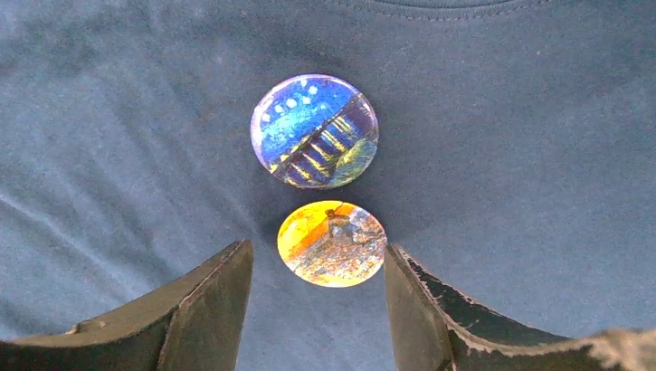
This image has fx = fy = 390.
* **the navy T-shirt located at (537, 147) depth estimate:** 136mm.
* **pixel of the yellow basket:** Not in the image.
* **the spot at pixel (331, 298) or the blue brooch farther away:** The spot at pixel (331, 298).
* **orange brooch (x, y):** (332, 243)
